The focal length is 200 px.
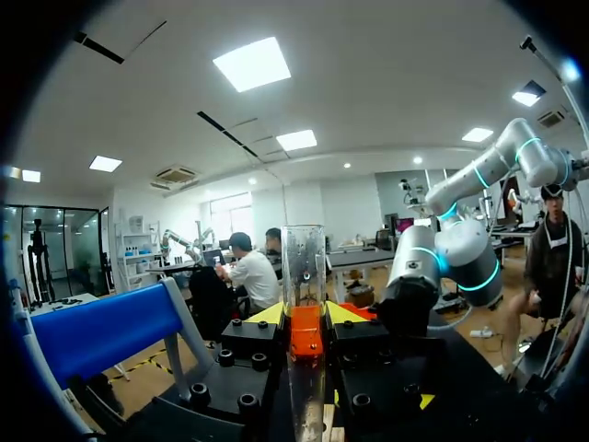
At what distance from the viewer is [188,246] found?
238.4 centimetres

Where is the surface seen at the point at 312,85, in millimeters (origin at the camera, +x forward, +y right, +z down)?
(1719, 89, -1606)

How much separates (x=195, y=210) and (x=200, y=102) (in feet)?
14.440

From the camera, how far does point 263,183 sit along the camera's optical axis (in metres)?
5.057

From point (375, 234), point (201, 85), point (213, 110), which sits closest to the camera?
point (201, 85)

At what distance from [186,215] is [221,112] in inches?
157.29

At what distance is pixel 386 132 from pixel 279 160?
7.211ft

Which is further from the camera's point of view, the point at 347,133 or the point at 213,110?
the point at 347,133

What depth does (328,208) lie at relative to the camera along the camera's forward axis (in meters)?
5.256

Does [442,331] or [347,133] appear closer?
[442,331]

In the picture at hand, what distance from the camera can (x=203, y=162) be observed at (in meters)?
3.206

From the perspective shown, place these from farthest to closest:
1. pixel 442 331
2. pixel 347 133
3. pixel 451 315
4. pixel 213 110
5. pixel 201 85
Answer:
pixel 347 133 > pixel 213 110 > pixel 451 315 > pixel 201 85 > pixel 442 331

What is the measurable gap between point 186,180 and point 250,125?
2456 millimetres

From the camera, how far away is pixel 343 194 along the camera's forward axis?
5220 millimetres

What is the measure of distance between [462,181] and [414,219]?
16.237 feet

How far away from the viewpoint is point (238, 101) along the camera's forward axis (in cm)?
181.2

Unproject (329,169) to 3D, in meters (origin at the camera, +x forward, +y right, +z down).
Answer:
(4.586, 0.600, -1.484)

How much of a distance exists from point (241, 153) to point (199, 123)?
1.224m

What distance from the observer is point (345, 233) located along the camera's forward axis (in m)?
5.154

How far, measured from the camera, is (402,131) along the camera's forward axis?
9.261 feet

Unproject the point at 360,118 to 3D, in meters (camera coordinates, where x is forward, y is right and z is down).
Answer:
(2.474, 0.829, -1.669)

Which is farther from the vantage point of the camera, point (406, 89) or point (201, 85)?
point (406, 89)

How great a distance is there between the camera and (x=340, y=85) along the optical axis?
1.735 metres
